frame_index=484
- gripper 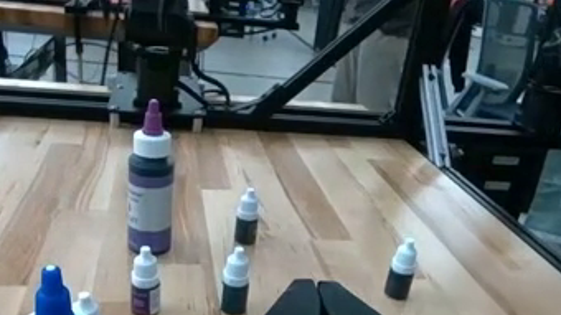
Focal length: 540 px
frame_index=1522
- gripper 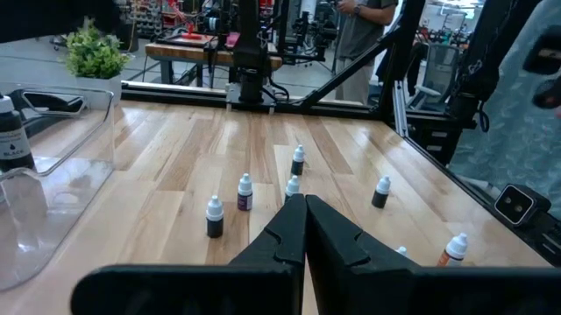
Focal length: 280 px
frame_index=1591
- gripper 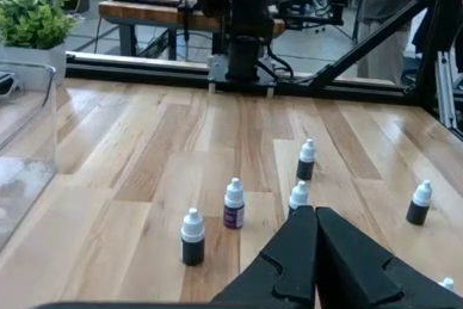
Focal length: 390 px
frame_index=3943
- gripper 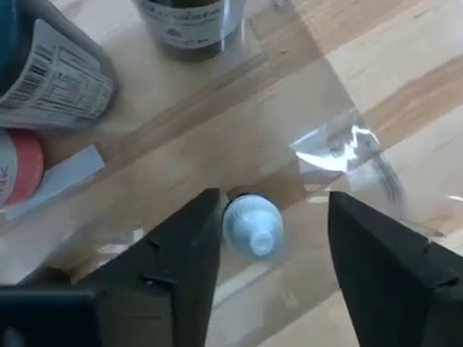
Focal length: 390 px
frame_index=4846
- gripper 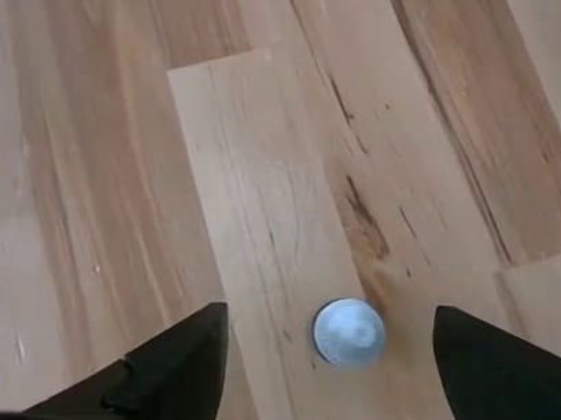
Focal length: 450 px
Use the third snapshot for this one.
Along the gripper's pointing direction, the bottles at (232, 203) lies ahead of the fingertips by 22.2 cm.
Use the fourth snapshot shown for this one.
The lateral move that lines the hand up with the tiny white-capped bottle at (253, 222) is 0.8 cm to the left.
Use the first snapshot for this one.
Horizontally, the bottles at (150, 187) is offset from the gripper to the left.
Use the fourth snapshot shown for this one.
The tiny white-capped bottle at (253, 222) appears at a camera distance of 10.0 cm.
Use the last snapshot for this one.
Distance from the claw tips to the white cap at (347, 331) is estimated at 0.5 cm.
